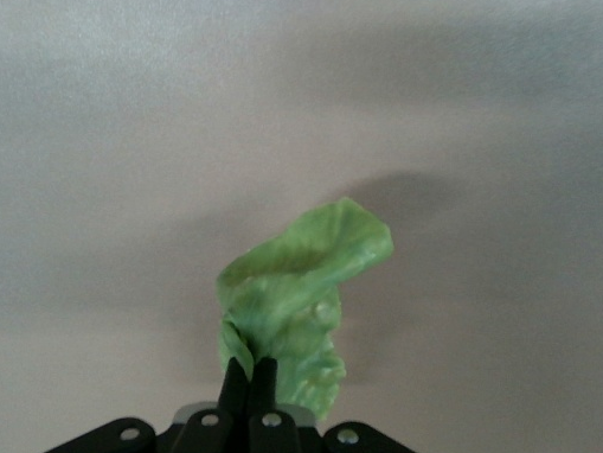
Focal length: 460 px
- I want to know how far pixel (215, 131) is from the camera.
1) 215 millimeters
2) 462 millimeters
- 1)
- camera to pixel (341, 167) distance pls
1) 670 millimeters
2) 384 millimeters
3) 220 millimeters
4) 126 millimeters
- 3)
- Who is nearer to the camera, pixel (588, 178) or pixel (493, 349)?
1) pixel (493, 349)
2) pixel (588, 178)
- 2)
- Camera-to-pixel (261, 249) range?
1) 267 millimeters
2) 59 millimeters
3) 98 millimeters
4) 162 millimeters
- 4)
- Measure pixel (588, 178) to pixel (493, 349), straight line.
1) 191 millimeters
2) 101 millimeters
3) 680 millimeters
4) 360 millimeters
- 2)
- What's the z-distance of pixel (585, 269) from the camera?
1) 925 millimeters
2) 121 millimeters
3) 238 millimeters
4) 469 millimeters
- 3)
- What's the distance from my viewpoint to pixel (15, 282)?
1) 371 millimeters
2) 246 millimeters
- 2)
